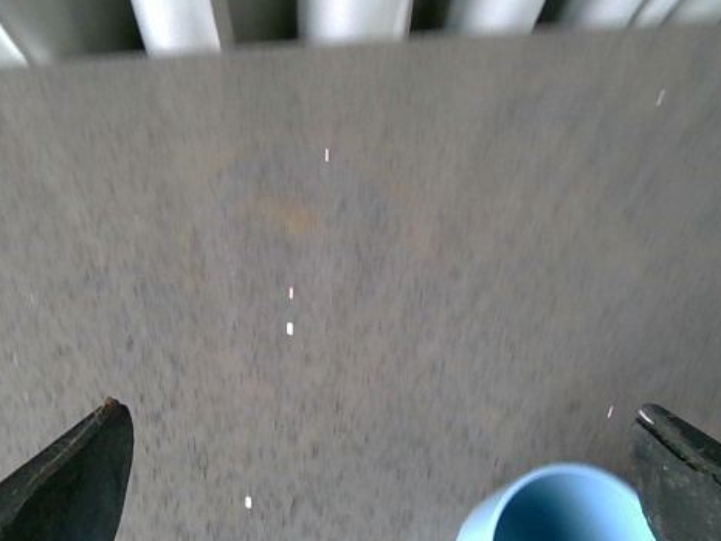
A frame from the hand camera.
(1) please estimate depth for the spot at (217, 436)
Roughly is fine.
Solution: 0.35 meters or so.
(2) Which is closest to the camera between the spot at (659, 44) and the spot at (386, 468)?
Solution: The spot at (386, 468), by the look of it.
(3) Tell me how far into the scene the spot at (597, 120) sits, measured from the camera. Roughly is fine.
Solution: I'd say 0.51 meters.
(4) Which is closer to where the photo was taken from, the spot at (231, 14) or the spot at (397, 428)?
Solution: The spot at (397, 428) is the nearer one.
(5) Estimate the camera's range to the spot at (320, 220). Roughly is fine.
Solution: I'd say 0.43 meters.
